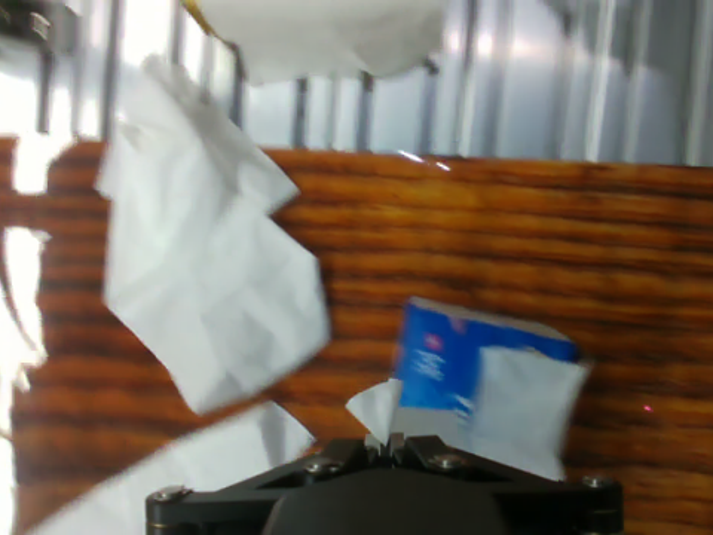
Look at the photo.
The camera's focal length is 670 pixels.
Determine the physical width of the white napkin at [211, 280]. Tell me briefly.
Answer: Around 176 millimeters across.
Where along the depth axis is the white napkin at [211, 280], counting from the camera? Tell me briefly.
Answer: The camera is 406 millimeters from the white napkin at [211, 280].
